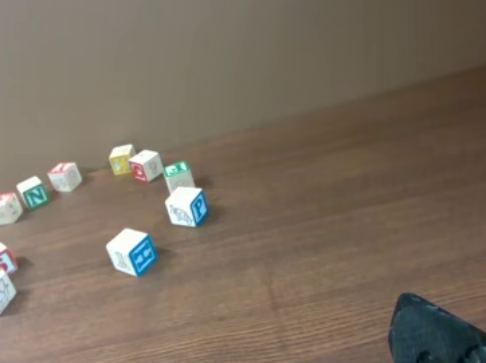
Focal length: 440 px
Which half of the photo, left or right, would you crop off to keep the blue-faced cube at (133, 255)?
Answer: right
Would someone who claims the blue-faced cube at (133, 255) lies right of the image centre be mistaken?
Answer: yes
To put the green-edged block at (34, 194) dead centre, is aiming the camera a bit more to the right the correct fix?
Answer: no
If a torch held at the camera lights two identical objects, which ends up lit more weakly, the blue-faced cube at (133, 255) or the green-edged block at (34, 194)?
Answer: the green-edged block
